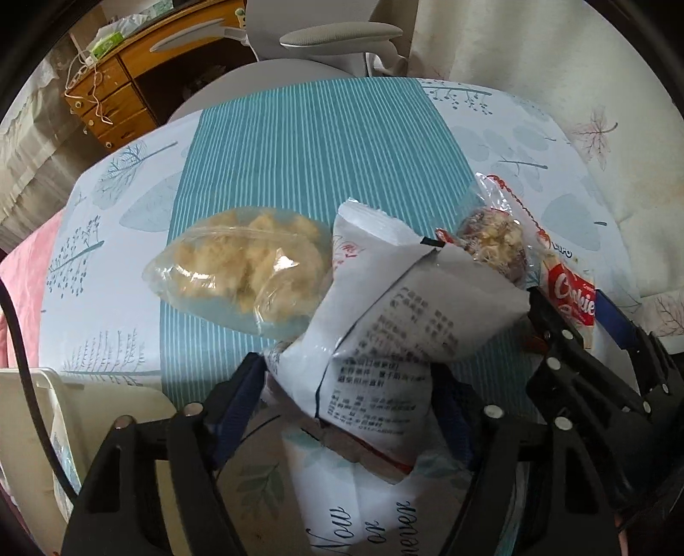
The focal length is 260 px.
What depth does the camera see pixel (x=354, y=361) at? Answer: Approx. 84 millimetres
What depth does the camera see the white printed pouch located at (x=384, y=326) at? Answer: Approx. 81 millimetres
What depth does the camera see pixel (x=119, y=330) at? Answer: Approx. 139 millimetres
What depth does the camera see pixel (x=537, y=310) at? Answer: Approx. 110 millimetres
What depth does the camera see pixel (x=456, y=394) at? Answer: Approx. 81 millimetres
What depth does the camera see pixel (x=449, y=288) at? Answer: Approx. 81 millimetres
